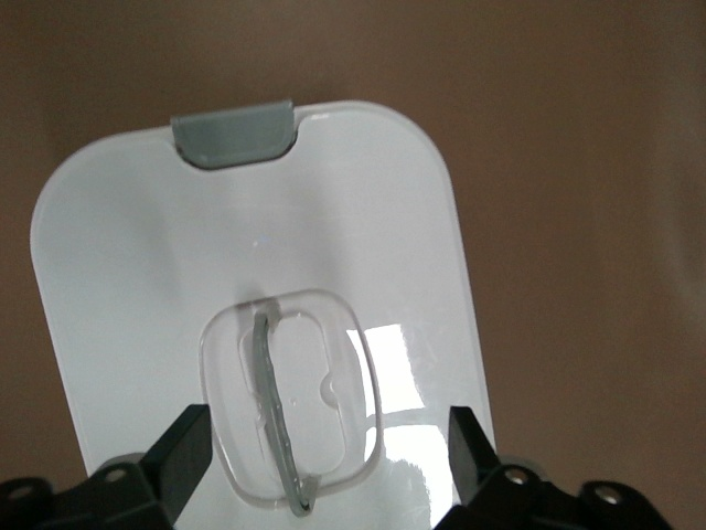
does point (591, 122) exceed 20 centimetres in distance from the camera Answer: Yes.
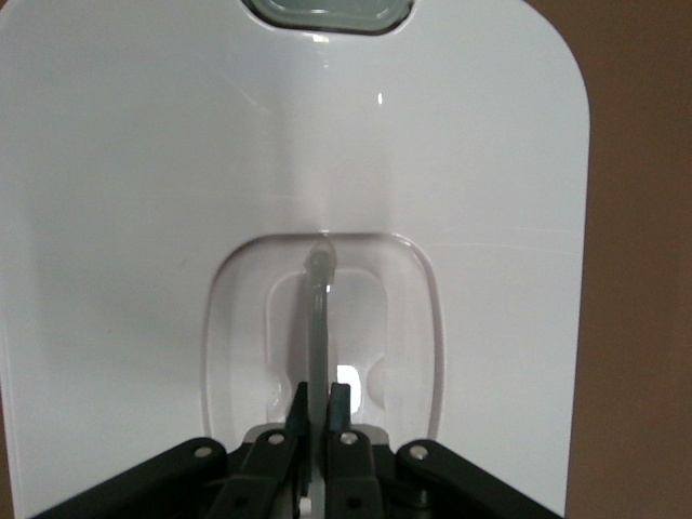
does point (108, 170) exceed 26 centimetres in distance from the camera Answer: No.
